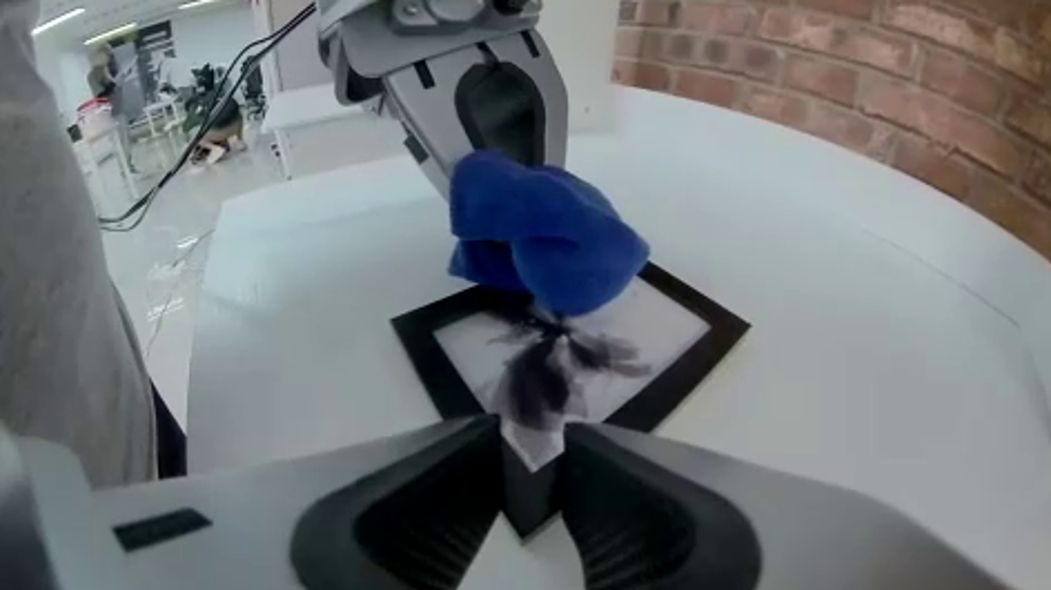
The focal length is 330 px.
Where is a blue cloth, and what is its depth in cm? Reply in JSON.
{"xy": [537, 230], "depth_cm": 11.3}
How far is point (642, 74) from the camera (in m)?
0.57
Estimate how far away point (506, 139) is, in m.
0.18
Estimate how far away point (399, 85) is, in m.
0.13
